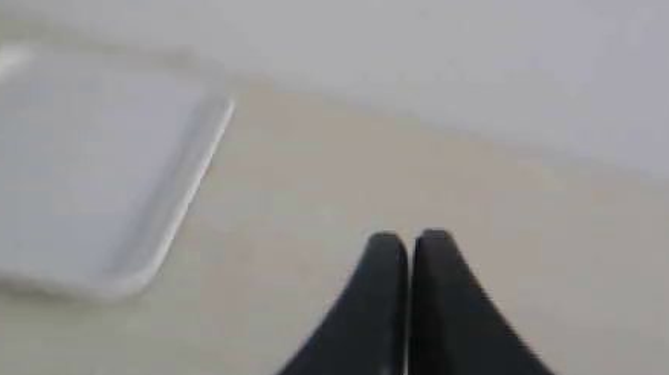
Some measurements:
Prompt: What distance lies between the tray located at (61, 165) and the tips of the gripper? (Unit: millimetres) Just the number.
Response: 407

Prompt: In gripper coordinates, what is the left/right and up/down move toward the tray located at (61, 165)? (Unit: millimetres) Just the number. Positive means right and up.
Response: -213, -136

